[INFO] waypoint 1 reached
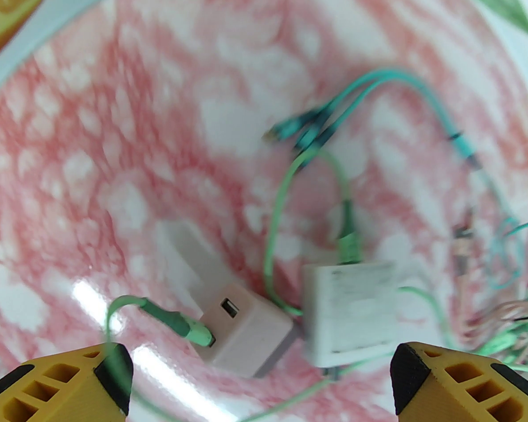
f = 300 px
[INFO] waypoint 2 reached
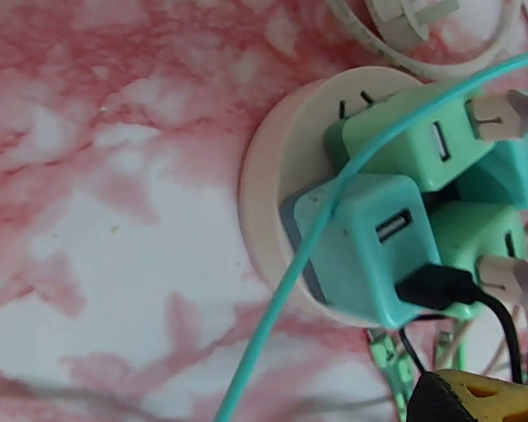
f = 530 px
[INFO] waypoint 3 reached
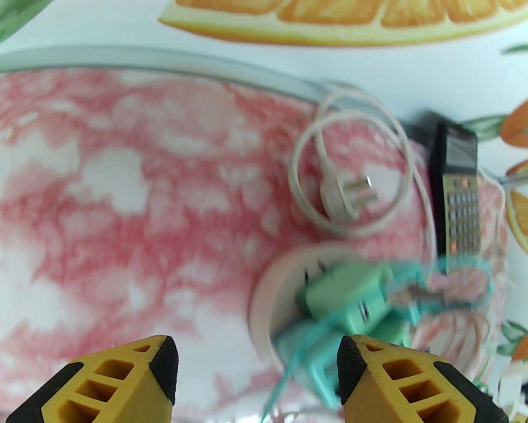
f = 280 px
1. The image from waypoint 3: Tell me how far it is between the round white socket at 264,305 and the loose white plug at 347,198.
9.4 centimeters
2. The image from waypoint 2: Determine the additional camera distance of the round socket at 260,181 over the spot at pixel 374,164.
3.3 centimeters
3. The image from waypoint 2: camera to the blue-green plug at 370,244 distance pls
14.0 centimeters
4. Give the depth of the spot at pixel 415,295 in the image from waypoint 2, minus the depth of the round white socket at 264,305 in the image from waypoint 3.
-2.9 centimeters
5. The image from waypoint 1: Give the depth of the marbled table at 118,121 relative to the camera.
15.6 centimeters
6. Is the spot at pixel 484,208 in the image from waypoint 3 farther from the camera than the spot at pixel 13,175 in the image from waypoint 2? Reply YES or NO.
YES
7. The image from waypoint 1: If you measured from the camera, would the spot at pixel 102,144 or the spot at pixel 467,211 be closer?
the spot at pixel 102,144
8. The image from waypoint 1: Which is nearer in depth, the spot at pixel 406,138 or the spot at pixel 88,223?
the spot at pixel 88,223
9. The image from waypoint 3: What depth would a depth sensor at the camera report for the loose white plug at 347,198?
19.3 centimeters
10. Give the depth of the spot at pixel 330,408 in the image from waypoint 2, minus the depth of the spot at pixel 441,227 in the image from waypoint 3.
-4.3 centimeters
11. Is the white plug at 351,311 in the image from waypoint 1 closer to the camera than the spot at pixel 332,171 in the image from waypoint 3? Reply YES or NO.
YES
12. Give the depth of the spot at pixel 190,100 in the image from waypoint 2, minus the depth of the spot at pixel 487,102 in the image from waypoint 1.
-3.7 centimeters
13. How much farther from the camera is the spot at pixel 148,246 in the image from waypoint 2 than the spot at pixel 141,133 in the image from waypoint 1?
3.0 centimeters
